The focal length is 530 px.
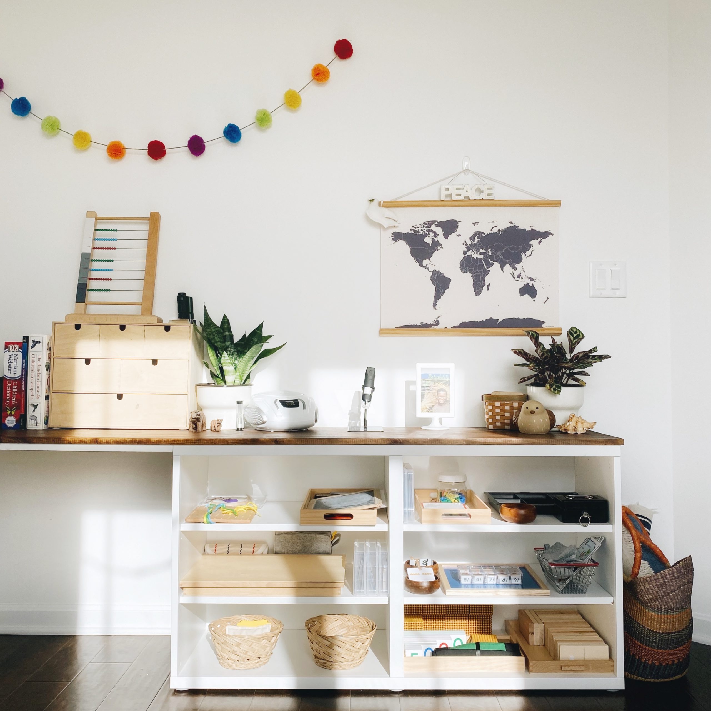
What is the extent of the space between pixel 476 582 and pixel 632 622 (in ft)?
1.87

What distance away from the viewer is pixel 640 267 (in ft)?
7.50

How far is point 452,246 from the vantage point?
229 cm

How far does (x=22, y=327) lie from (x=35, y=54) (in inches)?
48.4

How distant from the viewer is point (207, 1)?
92.7 inches

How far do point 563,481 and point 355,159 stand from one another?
1658 millimetres

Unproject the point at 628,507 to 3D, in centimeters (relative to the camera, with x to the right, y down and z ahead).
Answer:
(108, 60, 208)

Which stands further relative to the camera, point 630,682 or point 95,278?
point 95,278

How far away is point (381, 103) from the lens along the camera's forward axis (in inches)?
91.8

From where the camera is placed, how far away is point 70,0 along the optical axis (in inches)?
93.5

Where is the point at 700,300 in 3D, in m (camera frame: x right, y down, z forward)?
(1.43, -0.23, 2.20)

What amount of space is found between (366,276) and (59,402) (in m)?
1.33

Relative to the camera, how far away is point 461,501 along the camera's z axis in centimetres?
202

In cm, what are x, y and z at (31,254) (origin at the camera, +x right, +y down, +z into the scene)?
(-144, -45, 234)

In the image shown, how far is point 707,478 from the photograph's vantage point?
2172mm

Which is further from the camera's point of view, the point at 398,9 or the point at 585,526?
the point at 398,9

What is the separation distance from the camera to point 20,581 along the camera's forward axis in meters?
2.28

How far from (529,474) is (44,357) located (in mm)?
2025

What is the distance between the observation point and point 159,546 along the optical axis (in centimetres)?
228

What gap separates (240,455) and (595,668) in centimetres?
147

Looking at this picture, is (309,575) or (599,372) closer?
(309,575)
